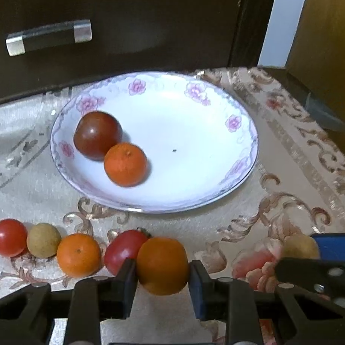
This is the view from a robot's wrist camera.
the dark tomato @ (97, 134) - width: 4.0cm.
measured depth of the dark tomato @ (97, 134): 21.5cm.
